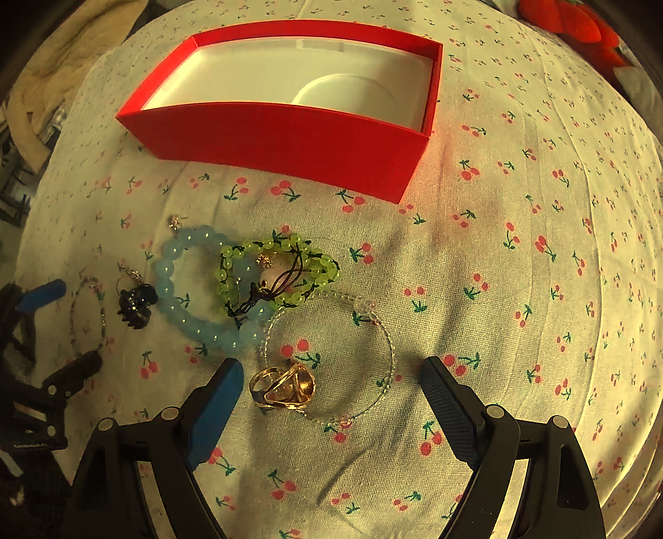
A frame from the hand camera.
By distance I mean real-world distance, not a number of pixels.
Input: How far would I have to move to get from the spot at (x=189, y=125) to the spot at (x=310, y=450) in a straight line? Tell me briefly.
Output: approx 16.9 cm
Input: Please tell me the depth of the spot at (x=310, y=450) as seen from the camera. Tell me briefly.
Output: About 10.2 cm.
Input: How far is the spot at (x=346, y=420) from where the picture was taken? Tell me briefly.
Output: 10.5 cm.
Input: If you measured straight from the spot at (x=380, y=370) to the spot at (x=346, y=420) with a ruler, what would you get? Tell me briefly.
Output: Just about 2.7 cm.
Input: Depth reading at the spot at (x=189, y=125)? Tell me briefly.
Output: That's 9.3 cm.
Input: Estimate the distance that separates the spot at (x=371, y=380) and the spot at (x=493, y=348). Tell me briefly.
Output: The distance is about 6.3 cm.
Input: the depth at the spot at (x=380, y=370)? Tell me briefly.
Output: Looks like 10.9 cm.
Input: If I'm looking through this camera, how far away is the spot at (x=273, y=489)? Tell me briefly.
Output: 9.5 cm.
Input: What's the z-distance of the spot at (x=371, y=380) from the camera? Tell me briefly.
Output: It's about 10.9 cm away.
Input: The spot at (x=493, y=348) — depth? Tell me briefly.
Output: Somewhere near 10.5 cm.
